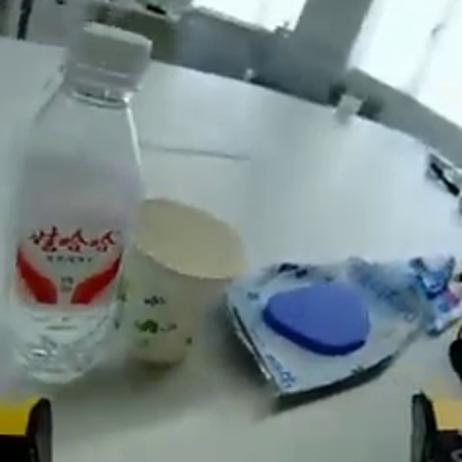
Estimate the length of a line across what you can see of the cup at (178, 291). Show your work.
Actual size: about 9.8 cm
Edges: (161, 365), (199, 207)
Size in pixels = sqrt((199 - 161)^2 + (365 - 207)^2) = 163 px
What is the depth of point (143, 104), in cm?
69.3
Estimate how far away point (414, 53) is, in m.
2.364
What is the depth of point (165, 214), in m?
0.247
